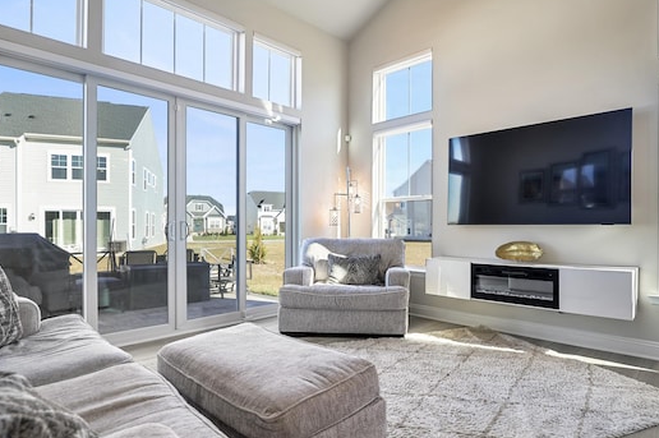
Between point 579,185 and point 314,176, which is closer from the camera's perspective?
point 579,185

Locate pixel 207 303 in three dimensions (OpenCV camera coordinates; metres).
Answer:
(-1.22, 0.86, 4.02)

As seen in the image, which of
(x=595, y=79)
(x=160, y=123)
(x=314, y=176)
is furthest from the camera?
(x=314, y=176)

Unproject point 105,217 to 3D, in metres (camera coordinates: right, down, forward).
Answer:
(-1.87, -0.01, 3.39)

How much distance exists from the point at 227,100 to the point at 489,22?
2.77m

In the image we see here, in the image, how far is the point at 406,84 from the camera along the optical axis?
15.3 feet

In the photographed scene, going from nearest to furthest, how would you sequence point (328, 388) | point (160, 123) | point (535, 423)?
point (328, 388) → point (535, 423) → point (160, 123)

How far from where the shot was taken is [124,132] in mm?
3487

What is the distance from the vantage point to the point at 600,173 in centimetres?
300

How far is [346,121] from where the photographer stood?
5.21 m

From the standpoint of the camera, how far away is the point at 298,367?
157 centimetres

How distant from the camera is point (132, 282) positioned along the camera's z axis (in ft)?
11.7

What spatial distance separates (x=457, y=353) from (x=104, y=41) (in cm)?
380

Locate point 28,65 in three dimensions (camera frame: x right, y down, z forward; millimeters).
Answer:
(-2206, -1131, 3030)

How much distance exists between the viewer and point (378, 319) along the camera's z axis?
11.1ft

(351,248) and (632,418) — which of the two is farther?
(351,248)

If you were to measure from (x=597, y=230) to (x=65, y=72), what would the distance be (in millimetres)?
4484

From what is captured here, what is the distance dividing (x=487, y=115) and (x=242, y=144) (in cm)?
260

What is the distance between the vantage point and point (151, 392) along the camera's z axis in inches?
53.3

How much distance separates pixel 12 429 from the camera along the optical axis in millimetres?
655

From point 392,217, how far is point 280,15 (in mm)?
2698

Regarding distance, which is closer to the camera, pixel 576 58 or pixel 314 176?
pixel 576 58

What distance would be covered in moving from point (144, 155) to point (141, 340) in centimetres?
163
